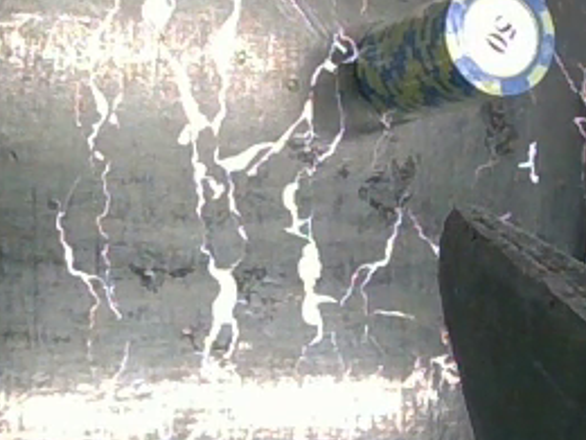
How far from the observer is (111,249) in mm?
339

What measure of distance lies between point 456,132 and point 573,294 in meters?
0.28

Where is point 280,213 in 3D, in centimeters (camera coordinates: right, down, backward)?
(-0.5, -0.3, -36.0)

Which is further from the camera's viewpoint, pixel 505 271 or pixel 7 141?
pixel 7 141

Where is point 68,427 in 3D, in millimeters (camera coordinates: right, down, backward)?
(-77, 70, -335)

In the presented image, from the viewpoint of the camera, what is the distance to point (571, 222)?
404 millimetres

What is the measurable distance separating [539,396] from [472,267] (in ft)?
0.09

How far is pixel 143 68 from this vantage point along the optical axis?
0.34 meters

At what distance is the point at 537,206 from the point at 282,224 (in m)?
0.11

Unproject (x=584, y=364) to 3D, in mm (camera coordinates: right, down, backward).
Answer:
(28, 14, -102)

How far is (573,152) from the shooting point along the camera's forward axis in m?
0.40

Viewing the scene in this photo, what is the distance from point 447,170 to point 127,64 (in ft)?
0.43

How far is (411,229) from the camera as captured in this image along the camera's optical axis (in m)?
0.38

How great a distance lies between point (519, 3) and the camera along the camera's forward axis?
12.55 inches

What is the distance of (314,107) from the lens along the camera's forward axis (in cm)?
36.5

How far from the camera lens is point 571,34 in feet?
1.33

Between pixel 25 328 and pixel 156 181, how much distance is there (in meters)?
0.07

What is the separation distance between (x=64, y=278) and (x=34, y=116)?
5.7cm

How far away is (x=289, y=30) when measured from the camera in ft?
1.18
